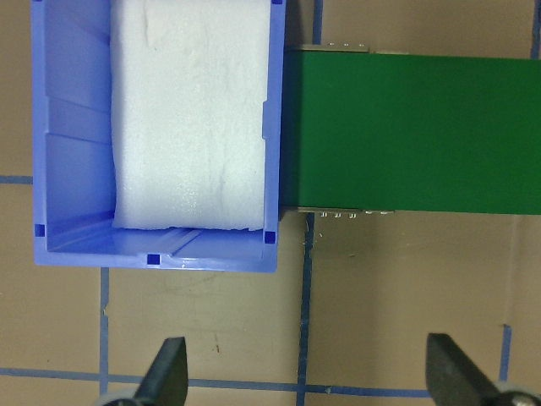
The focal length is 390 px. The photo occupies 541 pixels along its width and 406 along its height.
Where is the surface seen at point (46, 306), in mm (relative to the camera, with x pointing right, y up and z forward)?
(-275, -124, 474)

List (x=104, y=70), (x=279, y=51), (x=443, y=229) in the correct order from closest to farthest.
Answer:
(x=279, y=51), (x=104, y=70), (x=443, y=229)

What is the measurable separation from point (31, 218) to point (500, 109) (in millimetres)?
525

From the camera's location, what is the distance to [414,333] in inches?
18.32

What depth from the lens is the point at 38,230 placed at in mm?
324

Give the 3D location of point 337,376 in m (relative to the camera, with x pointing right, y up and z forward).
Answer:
(0.078, -0.207, 0.472)

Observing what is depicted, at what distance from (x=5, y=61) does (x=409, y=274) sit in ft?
1.746

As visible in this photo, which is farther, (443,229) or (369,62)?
(443,229)

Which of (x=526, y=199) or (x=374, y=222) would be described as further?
(x=374, y=222)

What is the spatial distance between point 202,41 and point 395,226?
296 mm

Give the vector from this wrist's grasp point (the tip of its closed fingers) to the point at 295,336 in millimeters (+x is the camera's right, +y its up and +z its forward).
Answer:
(15, -100, 309)

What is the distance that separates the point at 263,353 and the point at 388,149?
0.279m

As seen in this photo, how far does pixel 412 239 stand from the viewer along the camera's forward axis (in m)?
0.456

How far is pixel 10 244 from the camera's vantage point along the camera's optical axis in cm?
46.9

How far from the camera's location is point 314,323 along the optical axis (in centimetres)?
46.7

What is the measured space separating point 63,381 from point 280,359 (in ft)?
0.880

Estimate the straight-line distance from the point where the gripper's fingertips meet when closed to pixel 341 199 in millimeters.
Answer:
238

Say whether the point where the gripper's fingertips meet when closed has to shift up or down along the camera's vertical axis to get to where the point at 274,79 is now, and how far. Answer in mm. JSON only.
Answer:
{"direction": "up", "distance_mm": 157}

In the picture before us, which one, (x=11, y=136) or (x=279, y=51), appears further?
(x=11, y=136)

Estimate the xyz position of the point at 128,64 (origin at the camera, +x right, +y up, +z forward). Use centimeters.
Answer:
(-15.2, 14.8, 41.5)

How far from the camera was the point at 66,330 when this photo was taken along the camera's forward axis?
1.560 feet

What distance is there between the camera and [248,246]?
36.6cm

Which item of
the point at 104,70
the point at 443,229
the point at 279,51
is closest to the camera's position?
the point at 279,51

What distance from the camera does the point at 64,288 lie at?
0.471m

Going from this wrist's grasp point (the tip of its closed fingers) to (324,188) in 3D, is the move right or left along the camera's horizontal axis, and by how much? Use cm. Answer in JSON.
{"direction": "right", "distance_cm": 3.8}

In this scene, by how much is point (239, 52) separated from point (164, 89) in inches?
3.48

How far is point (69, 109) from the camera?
1.150 feet
